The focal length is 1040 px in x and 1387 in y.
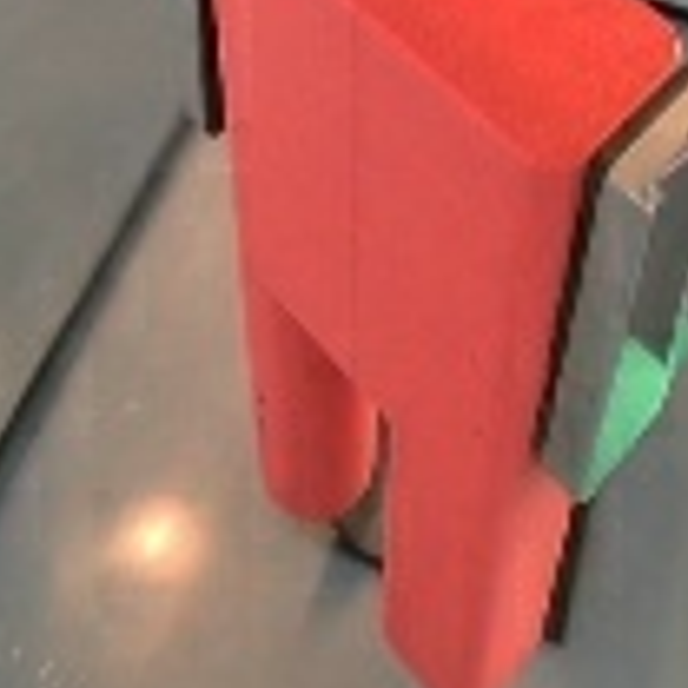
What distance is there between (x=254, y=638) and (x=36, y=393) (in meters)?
0.130

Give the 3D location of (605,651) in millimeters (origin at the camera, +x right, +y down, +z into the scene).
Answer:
(92, 82, 363)

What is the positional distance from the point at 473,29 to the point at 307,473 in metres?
0.091

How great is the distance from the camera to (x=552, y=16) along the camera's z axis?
11.8cm

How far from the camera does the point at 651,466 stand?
0.402 m

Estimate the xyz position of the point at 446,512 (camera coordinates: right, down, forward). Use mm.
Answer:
(15, 19, 152)

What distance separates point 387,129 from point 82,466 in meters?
0.313

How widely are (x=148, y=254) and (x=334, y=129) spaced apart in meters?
0.349

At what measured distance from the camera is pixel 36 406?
428 mm

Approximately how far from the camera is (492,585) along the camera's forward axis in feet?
0.507

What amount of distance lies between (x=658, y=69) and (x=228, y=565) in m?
0.296

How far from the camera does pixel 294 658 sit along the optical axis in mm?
366

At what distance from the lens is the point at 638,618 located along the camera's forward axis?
0.369 meters

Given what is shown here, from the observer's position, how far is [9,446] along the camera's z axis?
41.8cm

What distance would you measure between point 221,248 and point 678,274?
1.225ft

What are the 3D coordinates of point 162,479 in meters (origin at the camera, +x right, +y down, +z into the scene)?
(-0.072, 0.040, 0.407)

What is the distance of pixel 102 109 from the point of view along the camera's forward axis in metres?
0.476

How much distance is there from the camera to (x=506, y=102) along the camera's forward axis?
112 millimetres

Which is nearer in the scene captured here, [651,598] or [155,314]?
[651,598]
